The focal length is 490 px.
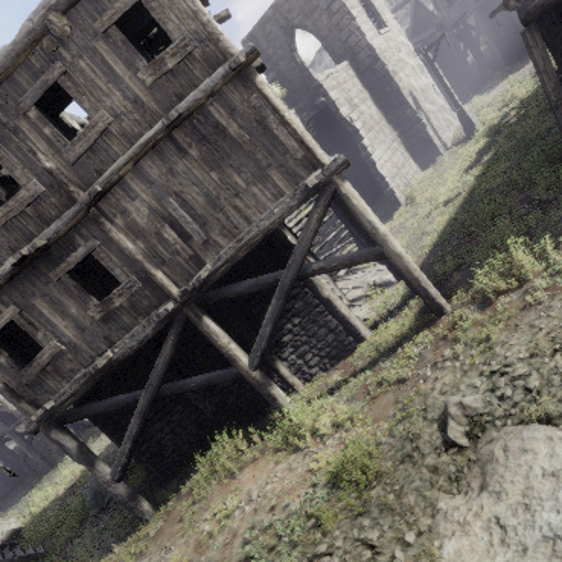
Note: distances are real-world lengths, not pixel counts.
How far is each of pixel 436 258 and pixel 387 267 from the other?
1.67 meters

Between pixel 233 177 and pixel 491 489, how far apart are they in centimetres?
855

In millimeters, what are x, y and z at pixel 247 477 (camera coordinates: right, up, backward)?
(-778, -4639, -11158)

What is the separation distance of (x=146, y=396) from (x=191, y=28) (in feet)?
27.0

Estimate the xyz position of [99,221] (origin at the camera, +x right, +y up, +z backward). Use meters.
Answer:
(-3.90, 1.20, -11.91)

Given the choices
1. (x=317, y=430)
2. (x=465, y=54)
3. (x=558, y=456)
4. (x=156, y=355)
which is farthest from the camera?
(x=465, y=54)

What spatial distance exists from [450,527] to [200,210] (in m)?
8.58

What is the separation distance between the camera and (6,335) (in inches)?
553

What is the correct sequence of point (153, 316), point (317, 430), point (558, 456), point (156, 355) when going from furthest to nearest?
point (156, 355) > point (153, 316) > point (317, 430) > point (558, 456)

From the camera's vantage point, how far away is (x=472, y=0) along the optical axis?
3720 centimetres

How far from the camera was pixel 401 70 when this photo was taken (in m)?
28.3

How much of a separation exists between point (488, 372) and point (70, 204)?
963 cm

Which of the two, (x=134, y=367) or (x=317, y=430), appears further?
(x=134, y=367)

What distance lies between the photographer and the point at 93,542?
1492 centimetres

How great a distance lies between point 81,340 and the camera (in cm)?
1233

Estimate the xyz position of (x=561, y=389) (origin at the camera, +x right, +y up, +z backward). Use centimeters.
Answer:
(434, -166, -684)

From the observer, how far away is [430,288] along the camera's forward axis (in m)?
11.8

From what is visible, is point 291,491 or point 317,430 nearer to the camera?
point 291,491

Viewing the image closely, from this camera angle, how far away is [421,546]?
6.20 metres

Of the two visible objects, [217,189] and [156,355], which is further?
[156,355]

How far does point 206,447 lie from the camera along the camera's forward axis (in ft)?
47.5

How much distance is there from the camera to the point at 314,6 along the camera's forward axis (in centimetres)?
2725

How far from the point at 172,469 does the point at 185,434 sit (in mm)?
1256
